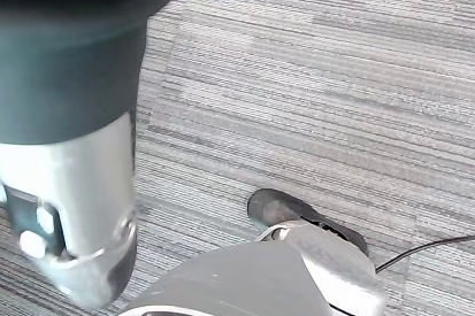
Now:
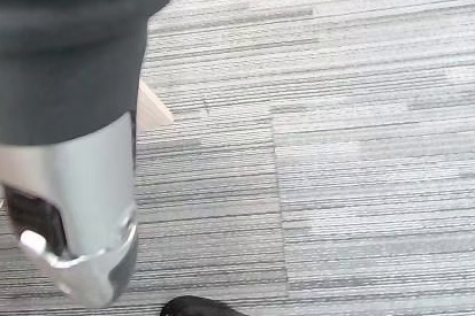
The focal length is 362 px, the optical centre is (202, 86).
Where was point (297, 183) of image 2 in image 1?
[185, 57]
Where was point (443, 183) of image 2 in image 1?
[304, 93]
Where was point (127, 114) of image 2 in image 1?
on the gripper
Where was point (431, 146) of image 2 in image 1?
[313, 60]
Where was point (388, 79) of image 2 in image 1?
out of view
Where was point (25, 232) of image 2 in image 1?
on the gripper
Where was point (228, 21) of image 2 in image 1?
out of view
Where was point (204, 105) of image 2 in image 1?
out of view
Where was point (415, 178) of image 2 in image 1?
[283, 82]
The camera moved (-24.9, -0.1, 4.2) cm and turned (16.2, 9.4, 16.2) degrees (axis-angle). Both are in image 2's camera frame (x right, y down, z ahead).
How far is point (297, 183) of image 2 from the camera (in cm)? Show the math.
Same point in image 1: (185, 57)
Lens distortion: small
Without the rotation = (185, 57) rotated by (-16.2, -9.4, -16.2) degrees = (131, 175)
Parallax in x = 131 - 297 = -166 px
Pixels from centre = 131 - 202 = -71 px
Depth = (focal length * move right - pixels from centre * move ahead) / parallax = (362 * (-24.9) - (-71) * 4.2) / (-166) = (-9013.8 - (-298.2)) / (-166) = -8715.6 / (-166) = 52.5 cm
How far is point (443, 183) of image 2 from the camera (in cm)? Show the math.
Same point in image 1: (304, 93)
Lens distortion: small
Without the rotation = (304, 93) rotated by (-16.2, -9.4, -16.2) degrees = (257, 174)
Parallax in x = 257 - 443 = -186 px
Pixels from centre = 257 - 202 = 55 px
Depth = (focal length * move right - pixels from centre * move ahead) / parallax = (362 * (-24.9) - 55 * 4.2) / (-186) = (-9013.8 - 231) / (-186) = -9244.8 / (-186) = 49.7 cm
